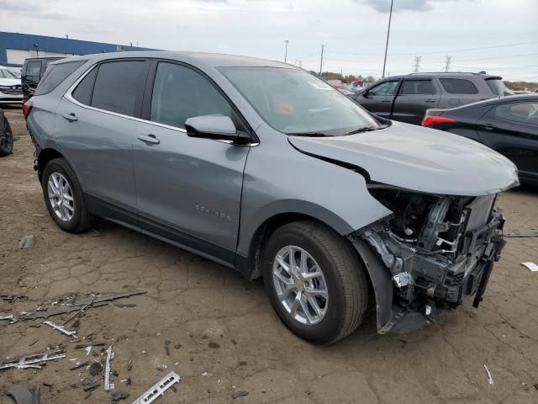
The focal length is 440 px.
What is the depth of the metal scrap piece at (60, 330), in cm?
288.9
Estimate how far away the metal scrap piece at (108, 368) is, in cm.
251.0
